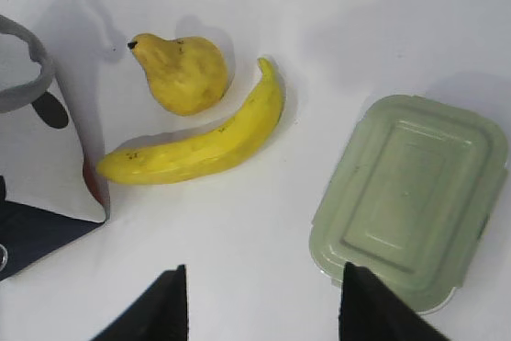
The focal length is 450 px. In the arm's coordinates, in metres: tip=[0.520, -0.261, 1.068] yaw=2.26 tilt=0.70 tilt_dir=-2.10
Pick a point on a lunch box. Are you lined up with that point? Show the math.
Lunch box: at (409, 200)
Spot straight below the gripper: (348, 303)
Error right in the image ≈ 0.051 m
Error up in the image ≈ 0.068 m
Image right, in the arm's axes = (cos(yaw), sin(yaw)) = (cos(2.26), sin(2.26)) = (-0.636, 0.772)
Image up, in the arm's axes = (-sin(yaw), cos(yaw)) = (-0.772, -0.636)
Move = error right · image right + error up · image up = 0.051 · (-0.636, 0.772) + 0.068 · (-0.772, -0.636) = (-0.085, -0.004) m
New position = tip + move = (0.520, -0.261) + (-0.085, -0.004) = (0.435, -0.265) m
Length of the move = √((-0.085)² + (-0.004)²) = 0.085 m
Lined up (within 0.02 m)? 0.085 ≥ 0.02, so no
